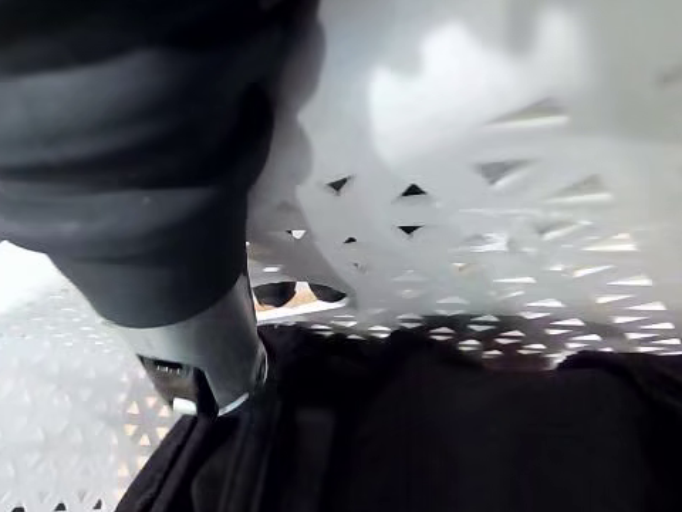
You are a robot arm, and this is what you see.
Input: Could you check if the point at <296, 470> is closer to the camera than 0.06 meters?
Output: nope
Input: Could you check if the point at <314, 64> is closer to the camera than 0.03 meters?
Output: nope
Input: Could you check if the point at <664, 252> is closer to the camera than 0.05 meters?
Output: nope
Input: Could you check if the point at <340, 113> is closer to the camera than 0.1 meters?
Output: yep
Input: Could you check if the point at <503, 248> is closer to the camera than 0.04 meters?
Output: nope
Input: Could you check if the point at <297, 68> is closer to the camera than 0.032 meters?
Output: nope
